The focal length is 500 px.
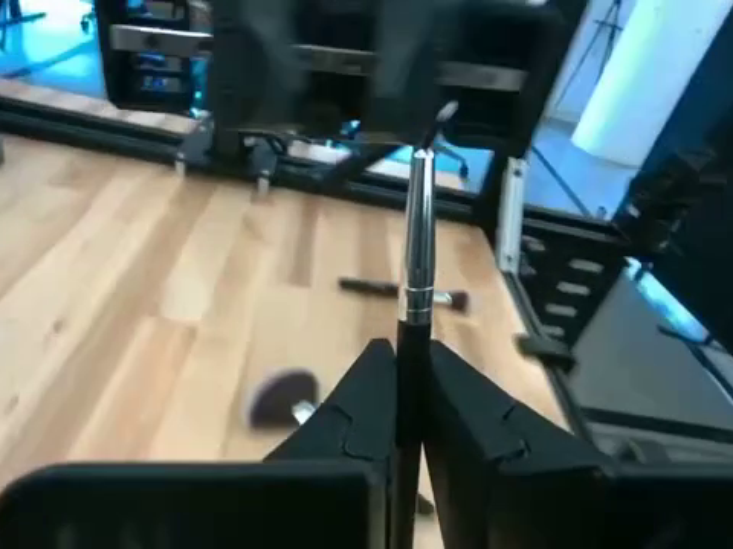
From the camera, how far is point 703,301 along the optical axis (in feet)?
7.76

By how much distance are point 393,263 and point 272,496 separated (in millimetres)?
541

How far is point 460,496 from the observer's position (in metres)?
0.07

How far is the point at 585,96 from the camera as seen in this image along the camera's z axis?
4440 millimetres

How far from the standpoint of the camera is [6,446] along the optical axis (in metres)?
0.29

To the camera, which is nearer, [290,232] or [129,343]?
[129,343]

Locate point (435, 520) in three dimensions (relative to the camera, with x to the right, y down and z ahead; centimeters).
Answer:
(4.5, 15.9, 31.6)

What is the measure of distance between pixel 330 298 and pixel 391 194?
0.819 ft

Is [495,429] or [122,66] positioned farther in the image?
[122,66]

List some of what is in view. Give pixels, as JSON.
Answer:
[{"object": "slim makeup brush", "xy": [417, 229]}]

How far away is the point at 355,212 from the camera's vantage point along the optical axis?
2.164ft

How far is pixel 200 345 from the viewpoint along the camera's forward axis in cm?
39.9

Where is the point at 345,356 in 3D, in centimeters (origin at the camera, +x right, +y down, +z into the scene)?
(-1.8, 7.0, 42.7)

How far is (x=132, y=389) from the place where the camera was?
349 millimetres

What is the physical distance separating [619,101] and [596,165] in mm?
498

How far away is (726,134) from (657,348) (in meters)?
1.86

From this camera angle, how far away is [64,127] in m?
0.65

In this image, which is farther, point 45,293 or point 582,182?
point 582,182
